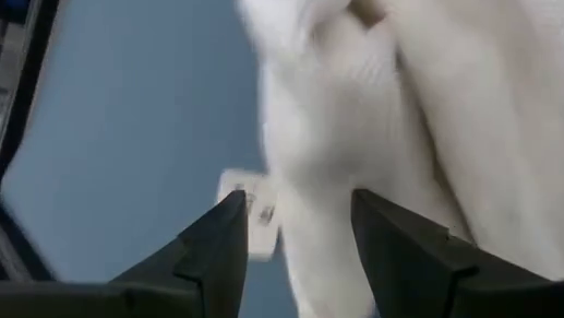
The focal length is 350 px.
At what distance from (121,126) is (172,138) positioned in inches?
2.57

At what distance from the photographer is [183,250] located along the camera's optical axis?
66mm

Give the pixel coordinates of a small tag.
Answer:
(253, 215)

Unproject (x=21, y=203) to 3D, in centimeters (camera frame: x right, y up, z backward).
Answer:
(-28.4, -4.9, -37.0)

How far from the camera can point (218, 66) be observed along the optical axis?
0.238m

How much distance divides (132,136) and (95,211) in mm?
78

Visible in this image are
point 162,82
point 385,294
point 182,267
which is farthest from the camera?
point 162,82

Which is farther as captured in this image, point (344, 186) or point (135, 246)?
point (135, 246)

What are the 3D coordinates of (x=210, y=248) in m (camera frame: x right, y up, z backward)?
(-0.014, -0.017, -0.067)

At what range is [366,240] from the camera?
0.309 ft

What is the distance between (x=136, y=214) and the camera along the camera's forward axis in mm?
269

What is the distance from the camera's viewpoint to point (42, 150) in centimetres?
35.6

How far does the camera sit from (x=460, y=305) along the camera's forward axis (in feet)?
0.189

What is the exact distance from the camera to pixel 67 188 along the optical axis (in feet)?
1.063

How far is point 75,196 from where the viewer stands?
31.5 cm

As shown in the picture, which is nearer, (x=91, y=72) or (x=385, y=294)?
(x=385, y=294)

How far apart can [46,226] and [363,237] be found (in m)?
0.355

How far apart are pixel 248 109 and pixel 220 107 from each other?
0.076ft
